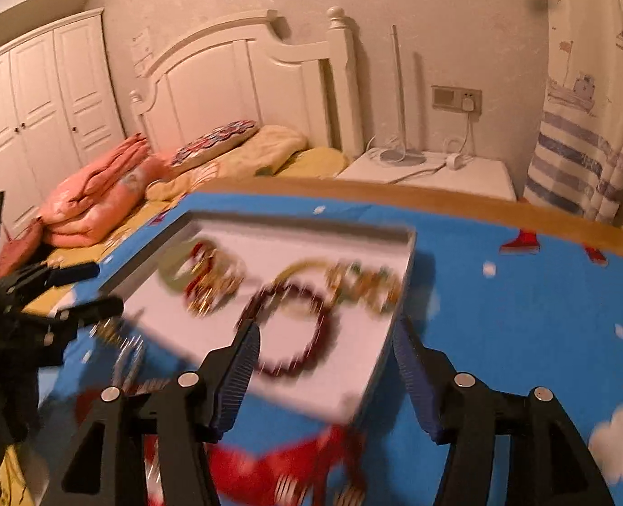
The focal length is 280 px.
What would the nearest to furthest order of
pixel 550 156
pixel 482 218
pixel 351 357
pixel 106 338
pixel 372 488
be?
pixel 372 488 < pixel 351 357 < pixel 106 338 < pixel 482 218 < pixel 550 156

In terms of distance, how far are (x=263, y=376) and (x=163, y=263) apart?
0.186 m

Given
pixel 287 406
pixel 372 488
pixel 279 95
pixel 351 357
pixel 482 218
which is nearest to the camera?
pixel 372 488

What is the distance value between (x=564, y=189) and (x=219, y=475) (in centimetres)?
77.6

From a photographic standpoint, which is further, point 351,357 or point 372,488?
point 351,357

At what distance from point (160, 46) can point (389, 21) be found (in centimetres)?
132.1

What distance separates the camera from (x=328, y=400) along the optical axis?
0.157 meters

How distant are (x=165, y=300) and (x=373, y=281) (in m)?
0.206

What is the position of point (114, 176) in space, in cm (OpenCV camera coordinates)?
(-81.9, -31.8, 91.8)

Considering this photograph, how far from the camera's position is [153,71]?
3.944ft

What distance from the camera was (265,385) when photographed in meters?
0.172

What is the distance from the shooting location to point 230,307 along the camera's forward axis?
9.39 inches

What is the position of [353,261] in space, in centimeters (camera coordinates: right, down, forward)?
(3.9, 0.8, 25.6)

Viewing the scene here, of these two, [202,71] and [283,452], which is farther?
[202,71]

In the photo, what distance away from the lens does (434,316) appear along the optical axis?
194 mm

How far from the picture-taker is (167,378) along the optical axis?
18.3 centimetres

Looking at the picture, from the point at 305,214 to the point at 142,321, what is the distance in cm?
22.0

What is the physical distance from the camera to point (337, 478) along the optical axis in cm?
11.7

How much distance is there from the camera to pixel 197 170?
2.985ft

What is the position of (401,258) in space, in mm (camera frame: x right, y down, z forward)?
(81, 5, 245)

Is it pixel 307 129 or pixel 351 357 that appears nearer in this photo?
pixel 351 357

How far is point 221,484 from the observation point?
118 mm

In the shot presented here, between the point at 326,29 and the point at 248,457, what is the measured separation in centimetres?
116.0
